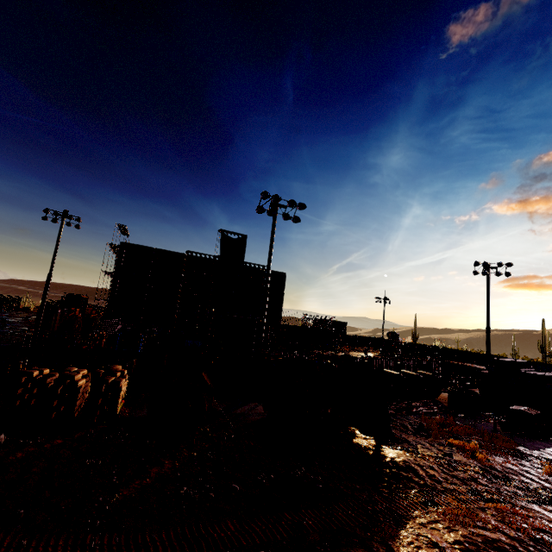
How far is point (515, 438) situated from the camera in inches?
525

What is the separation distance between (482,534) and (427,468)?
9.09 ft

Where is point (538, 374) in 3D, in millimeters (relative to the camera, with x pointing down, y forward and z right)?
(5826, 16281, 15493)

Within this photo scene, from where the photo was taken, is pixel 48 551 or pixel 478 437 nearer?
pixel 48 551

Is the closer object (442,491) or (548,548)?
(548,548)

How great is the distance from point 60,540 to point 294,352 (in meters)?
33.5

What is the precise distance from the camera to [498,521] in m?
6.91

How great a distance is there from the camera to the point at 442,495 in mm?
7793

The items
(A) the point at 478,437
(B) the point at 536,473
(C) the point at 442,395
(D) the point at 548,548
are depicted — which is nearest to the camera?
(D) the point at 548,548

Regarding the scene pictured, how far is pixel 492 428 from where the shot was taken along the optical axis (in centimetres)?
1453

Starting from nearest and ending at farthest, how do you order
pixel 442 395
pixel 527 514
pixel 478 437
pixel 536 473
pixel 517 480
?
pixel 527 514 → pixel 517 480 → pixel 536 473 → pixel 478 437 → pixel 442 395

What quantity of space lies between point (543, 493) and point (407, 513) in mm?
5352

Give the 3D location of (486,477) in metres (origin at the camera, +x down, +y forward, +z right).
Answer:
(6.60, 9.04, 6.91)

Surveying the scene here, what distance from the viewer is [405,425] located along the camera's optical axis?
42.9ft

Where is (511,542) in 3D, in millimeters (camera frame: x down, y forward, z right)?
(5958, 6160, 5246)

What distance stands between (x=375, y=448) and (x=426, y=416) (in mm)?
7183

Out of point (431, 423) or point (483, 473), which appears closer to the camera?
point (483, 473)

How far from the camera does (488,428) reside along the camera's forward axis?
14.5 metres

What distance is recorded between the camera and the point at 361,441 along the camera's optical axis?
10.7m

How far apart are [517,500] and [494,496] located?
696mm

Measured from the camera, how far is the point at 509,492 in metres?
8.39

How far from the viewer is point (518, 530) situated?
6590 millimetres

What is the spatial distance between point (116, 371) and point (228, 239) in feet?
95.9
